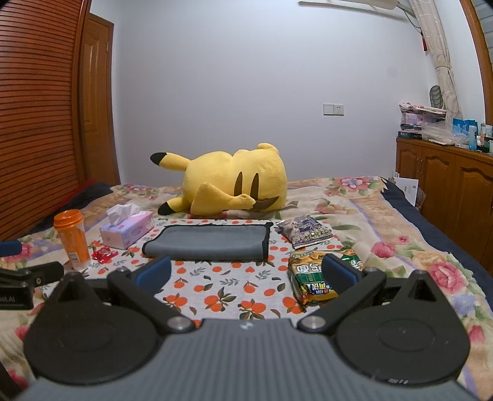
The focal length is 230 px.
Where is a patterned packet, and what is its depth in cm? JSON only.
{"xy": [303, 231], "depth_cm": 55.5}
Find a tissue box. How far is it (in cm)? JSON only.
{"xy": [119, 237], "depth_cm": 52.3}
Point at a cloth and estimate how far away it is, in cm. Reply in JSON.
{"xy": [387, 242], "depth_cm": 54.1}
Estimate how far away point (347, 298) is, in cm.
6.7
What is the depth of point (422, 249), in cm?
47.3
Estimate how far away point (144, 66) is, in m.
1.642
